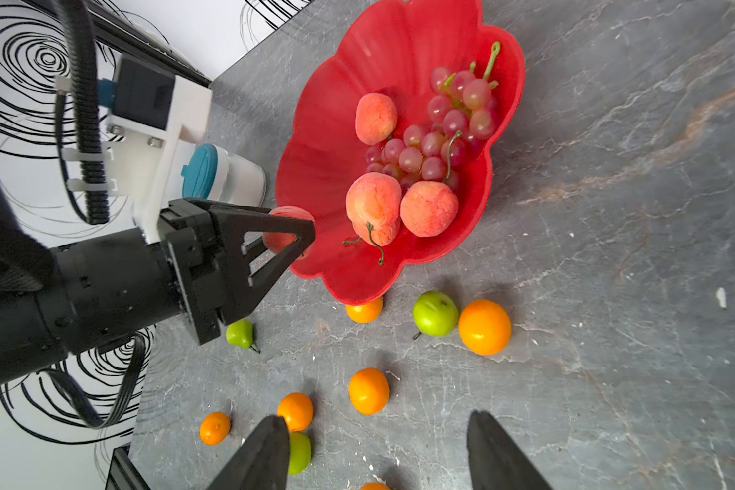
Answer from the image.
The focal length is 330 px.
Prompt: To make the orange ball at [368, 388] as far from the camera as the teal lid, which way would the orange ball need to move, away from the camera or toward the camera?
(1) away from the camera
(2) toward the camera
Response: (1) away from the camera

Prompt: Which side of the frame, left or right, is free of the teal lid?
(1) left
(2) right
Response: (2) right

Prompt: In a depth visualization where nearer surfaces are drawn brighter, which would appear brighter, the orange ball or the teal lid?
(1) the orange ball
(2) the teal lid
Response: (1) the orange ball

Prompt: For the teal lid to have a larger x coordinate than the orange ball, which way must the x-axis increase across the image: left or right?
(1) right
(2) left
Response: (2) left

